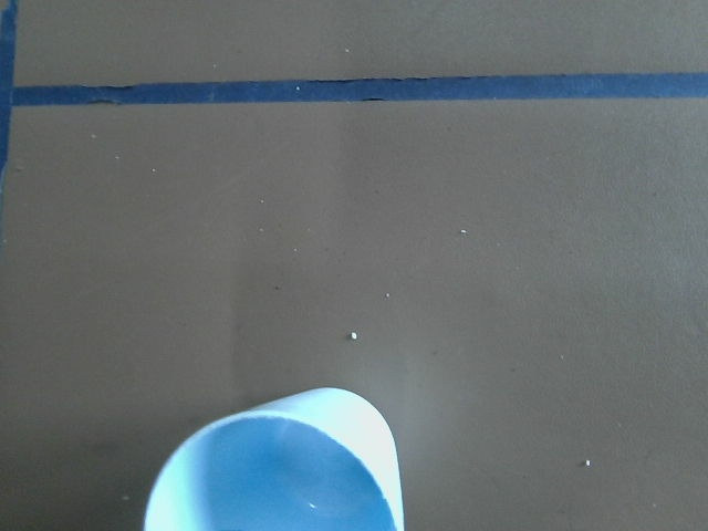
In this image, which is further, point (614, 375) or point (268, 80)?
point (268, 80)

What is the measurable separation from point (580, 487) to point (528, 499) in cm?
2.2

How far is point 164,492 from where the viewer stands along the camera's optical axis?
16.1 centimetres

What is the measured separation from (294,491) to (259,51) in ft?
0.656

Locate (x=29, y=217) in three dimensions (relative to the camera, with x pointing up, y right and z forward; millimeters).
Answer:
(23, -163, 255)

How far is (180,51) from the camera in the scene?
24.3 cm

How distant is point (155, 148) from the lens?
24.4cm

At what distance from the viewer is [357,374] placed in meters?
0.227

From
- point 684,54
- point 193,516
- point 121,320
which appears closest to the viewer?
point 193,516

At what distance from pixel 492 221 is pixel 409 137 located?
0.169ft

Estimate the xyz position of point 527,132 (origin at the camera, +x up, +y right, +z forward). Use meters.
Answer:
(0.056, 0.073, 0.217)

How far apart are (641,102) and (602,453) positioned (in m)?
0.145

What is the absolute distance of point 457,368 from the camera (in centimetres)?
22.0

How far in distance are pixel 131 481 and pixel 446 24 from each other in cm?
25.5

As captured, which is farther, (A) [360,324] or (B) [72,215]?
(B) [72,215]

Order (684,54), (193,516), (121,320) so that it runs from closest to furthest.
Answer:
(193,516), (684,54), (121,320)

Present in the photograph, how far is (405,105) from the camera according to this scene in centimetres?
22.5

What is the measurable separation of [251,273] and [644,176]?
0.568 feet

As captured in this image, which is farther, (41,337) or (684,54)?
(41,337)

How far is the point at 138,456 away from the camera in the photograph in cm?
24.3

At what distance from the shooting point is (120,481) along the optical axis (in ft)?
0.802

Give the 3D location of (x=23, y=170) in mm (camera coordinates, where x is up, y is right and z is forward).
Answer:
(47, -166, 256)

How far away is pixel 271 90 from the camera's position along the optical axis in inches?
9.27
